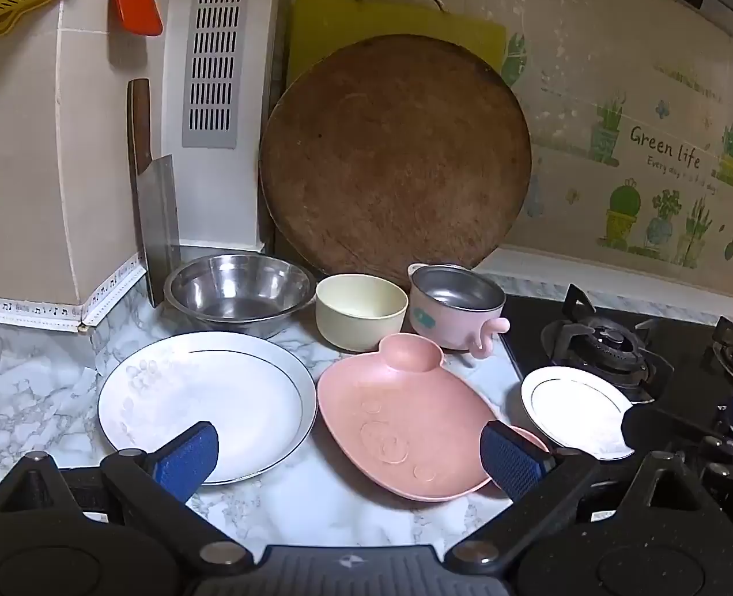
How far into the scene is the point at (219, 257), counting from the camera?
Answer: 567 millimetres
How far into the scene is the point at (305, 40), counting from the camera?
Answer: 559 millimetres
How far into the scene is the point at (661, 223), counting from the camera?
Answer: 733 millimetres
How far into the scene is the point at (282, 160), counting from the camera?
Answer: 545 millimetres
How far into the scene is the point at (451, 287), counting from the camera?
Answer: 589 millimetres
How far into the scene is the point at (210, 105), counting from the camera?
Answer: 513 millimetres
